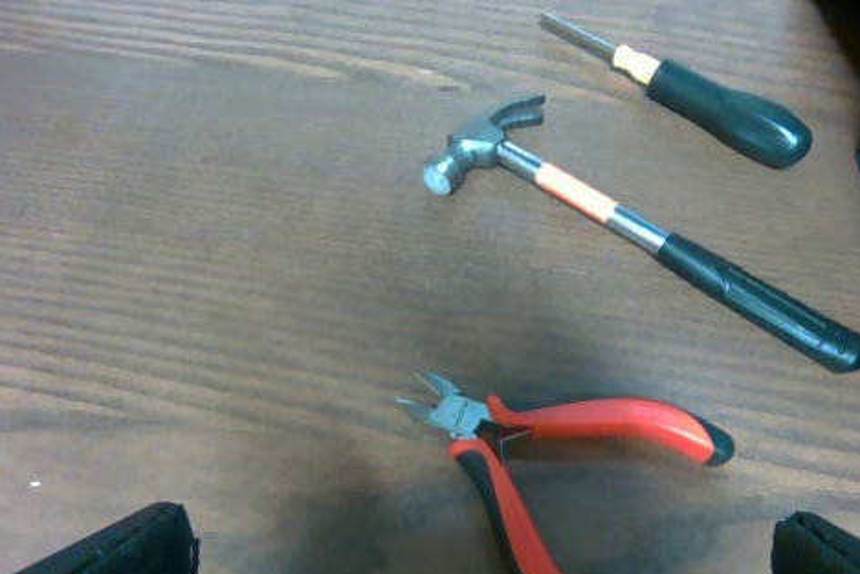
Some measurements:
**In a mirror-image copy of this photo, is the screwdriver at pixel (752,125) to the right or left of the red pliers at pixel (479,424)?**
left

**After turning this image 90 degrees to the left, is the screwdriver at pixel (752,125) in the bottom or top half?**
top

